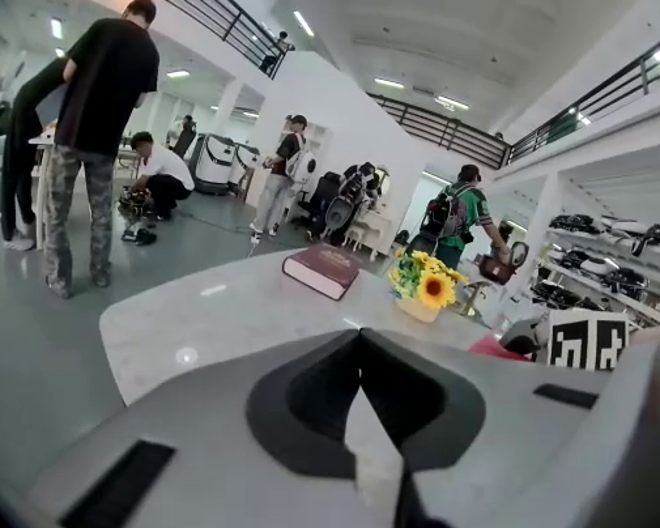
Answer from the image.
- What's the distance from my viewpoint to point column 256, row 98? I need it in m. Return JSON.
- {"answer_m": 3.46}
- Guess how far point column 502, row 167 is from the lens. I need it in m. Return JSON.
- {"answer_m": 3.06}
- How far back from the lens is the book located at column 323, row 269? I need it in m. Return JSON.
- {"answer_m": 0.47}
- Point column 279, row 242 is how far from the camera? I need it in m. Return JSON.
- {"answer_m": 2.61}
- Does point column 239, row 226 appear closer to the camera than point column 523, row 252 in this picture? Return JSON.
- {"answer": false}
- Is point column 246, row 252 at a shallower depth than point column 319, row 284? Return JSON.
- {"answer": false}
